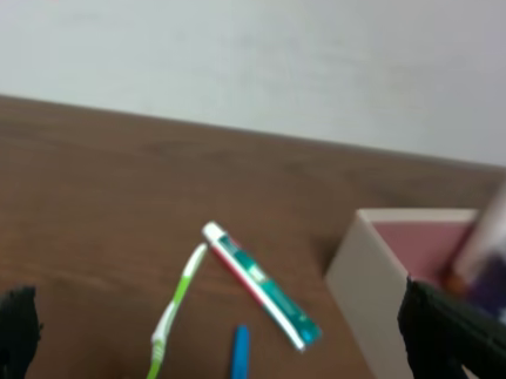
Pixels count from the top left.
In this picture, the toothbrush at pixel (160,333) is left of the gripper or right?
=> left
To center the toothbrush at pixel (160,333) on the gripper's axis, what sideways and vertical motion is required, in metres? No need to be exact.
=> left by 0.04 m, then down by 0.17 m
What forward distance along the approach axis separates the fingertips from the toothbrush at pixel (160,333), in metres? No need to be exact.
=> ~0.14 m
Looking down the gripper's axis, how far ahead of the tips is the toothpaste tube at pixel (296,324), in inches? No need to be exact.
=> ~6 in
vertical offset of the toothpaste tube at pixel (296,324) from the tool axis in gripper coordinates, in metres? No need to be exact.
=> down by 0.19 m
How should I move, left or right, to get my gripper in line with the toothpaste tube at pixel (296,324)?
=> right
